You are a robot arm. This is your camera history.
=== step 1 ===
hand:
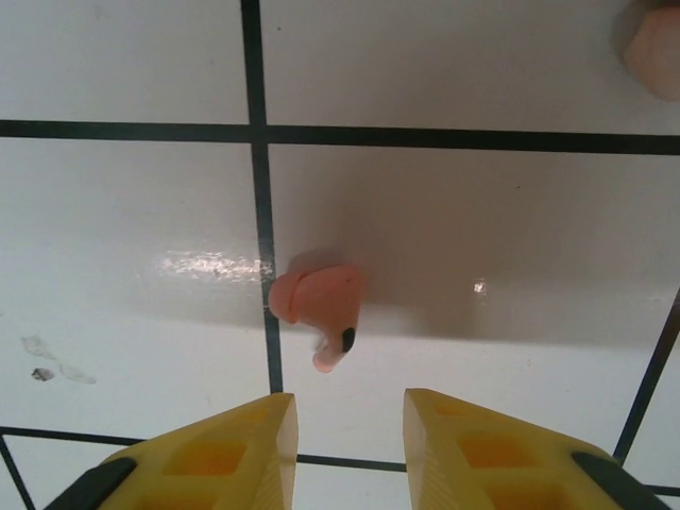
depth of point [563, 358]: 11cm.
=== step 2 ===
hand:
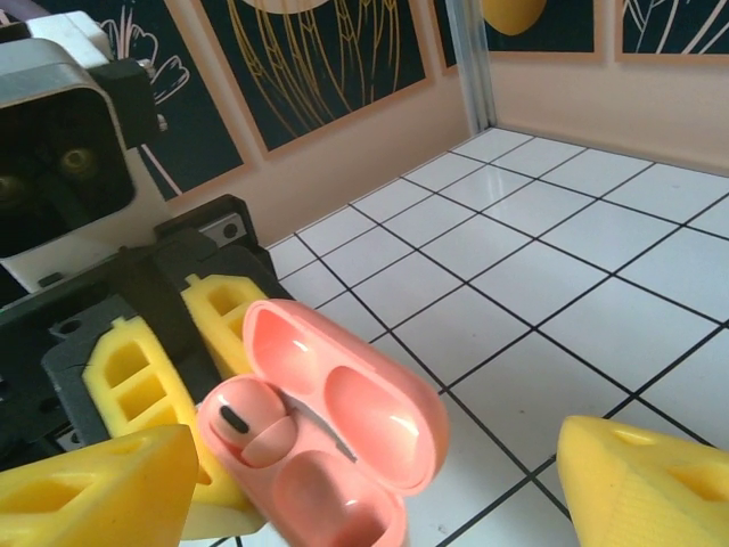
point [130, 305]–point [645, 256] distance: 45cm.
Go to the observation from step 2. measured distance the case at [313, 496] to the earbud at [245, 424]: 2cm.
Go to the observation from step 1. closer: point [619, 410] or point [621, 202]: Point [621, 202].
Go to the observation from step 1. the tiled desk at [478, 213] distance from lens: 9cm.
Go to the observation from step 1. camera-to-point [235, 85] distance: 9cm.
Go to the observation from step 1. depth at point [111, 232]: 11cm.
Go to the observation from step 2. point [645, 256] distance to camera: 43cm.
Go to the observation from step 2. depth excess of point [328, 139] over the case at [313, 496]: 65cm.
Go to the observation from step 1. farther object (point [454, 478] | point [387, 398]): Point [387, 398].
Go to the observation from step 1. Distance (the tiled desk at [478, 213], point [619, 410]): 7cm.
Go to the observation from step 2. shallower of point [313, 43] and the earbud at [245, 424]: The earbud at [245, 424].
